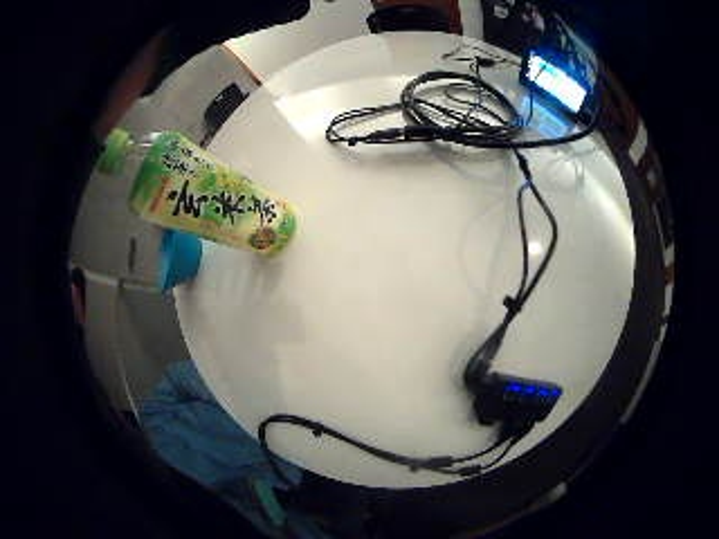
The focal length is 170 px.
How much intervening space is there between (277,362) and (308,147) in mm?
279

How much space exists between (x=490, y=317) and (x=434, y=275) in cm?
5.6

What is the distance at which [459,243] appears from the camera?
124mm

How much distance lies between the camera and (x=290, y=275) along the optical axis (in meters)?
0.169

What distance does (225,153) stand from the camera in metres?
0.322

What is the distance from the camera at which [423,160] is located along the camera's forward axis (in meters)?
0.148

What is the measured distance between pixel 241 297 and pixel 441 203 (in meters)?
0.254

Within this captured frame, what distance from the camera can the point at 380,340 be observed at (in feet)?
0.420

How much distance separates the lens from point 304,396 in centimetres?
13.8

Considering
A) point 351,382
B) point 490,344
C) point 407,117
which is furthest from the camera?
point 407,117

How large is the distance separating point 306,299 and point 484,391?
0.557 ft

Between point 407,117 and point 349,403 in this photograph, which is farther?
point 407,117

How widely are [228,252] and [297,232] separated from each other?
143mm

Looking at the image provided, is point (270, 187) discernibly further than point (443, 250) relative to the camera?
Yes

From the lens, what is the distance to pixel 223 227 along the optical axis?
10.9 centimetres

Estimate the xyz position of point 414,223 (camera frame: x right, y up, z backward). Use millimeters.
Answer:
(42, 31, -138)

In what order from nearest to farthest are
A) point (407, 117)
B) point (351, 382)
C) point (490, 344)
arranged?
point (490, 344), point (351, 382), point (407, 117)

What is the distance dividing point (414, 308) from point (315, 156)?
21.5 cm

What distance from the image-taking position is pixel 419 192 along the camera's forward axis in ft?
0.468

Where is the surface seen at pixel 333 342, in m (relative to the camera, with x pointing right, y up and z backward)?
(-0.028, -0.074, -0.140)

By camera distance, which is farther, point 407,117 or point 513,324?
point 407,117

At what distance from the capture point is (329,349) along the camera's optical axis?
140 mm

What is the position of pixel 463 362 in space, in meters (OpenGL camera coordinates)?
(0.075, -0.078, -0.104)
